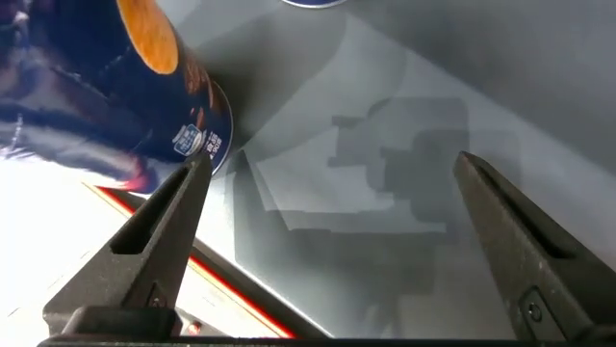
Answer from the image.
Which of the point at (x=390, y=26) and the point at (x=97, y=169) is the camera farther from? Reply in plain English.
Between the point at (x=390, y=26) and the point at (x=97, y=169), the more distant from the lens is the point at (x=390, y=26).
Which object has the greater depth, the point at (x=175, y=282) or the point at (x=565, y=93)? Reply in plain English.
As for the point at (x=175, y=282) and the point at (x=565, y=93), the farther away is the point at (x=565, y=93).
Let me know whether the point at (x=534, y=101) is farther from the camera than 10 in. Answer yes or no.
no
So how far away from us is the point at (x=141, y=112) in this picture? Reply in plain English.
The point at (x=141, y=112) is at a depth of 3.8 in.
